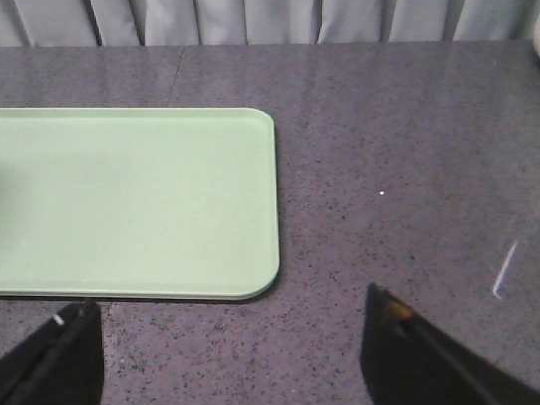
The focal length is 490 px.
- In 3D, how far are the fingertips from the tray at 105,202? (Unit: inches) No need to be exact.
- 14 inches.
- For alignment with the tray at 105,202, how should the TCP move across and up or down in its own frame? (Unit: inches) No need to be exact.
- 4 inches to the left, 4 inches down.
